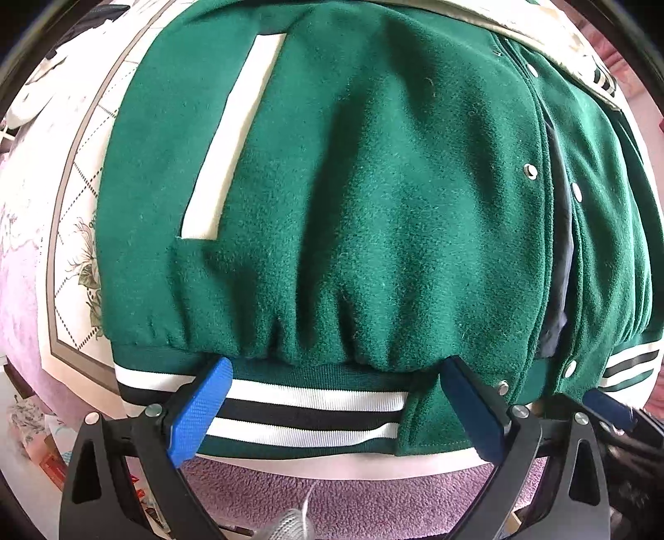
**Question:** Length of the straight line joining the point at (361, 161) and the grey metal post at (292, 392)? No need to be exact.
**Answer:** No grey metal post in view, so I can't say.

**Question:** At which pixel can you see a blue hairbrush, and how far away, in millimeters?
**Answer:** I can't find the blue hairbrush in this picture.

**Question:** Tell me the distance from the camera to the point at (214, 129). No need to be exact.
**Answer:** Measured from the camera, the point at (214, 129) is 108 millimetres away.

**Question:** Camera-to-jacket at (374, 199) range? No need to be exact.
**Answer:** From where the picture was taken, the jacket at (374, 199) is about 96 millimetres away.

